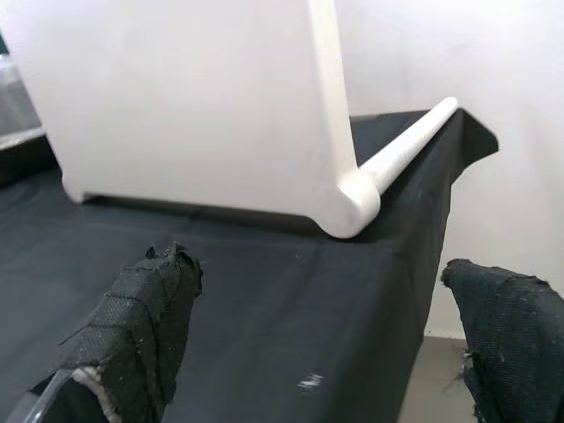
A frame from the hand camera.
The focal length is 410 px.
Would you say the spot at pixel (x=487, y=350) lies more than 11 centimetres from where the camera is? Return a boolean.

False

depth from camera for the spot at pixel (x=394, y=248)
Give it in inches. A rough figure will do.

13 inches.

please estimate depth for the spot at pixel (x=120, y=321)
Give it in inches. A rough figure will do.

3 inches.

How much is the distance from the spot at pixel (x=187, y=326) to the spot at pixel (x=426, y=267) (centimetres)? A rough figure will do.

31 centimetres.

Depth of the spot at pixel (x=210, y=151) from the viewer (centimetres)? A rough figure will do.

40 centimetres.

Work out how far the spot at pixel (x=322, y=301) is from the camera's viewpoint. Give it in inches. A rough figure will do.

11 inches.

